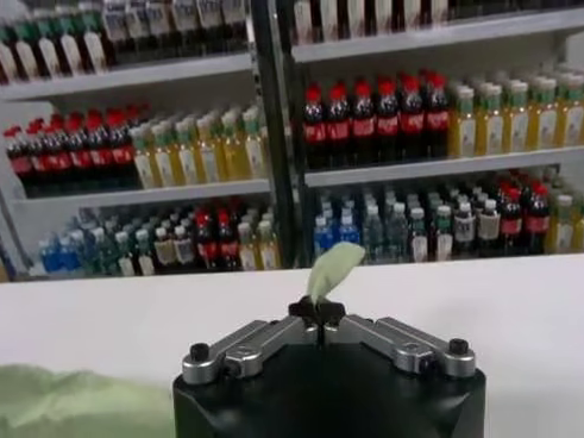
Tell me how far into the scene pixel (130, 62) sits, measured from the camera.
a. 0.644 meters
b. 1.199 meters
b.

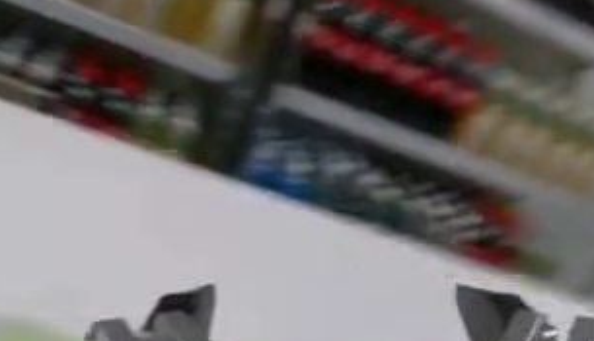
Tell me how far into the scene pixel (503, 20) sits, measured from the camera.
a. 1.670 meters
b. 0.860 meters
a.

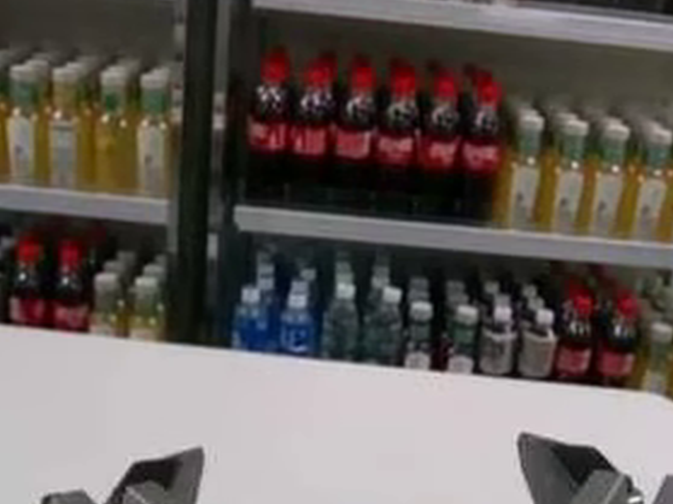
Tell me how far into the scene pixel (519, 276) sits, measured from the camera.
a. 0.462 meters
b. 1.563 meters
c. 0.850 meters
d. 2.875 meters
b.

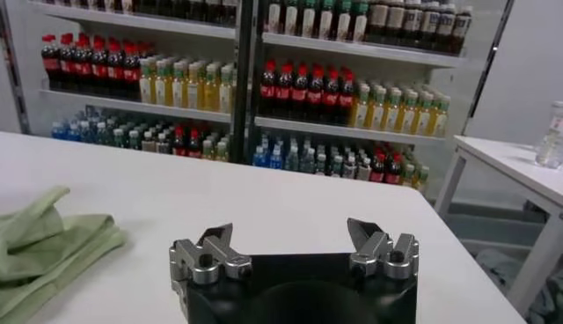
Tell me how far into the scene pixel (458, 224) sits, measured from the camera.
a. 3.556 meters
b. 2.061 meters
b.

